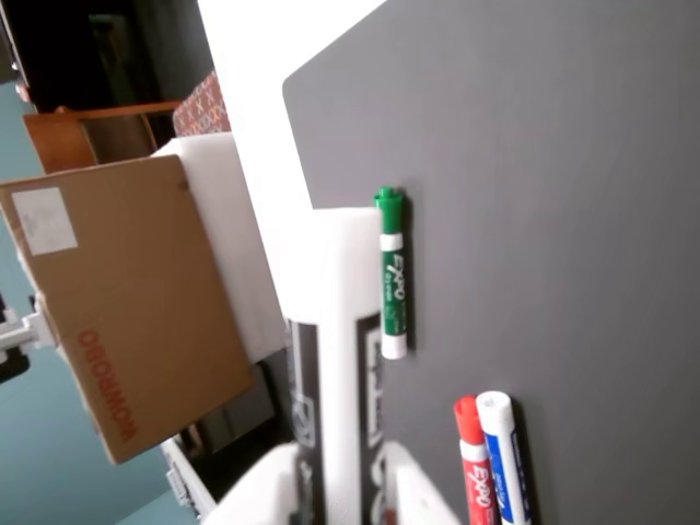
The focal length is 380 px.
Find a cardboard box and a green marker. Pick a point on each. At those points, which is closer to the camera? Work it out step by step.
Cardboard box: at (111, 237), depth ≈ 55.9 cm
Green marker: at (389, 201), depth ≈ 23.1 cm
Compare the depths: 23.1 < 55.9
Answer: green marker
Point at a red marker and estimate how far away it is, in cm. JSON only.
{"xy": [475, 456], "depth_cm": 23.7}
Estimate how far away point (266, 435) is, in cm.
312.9
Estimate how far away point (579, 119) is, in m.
0.152
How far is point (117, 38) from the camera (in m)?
2.815
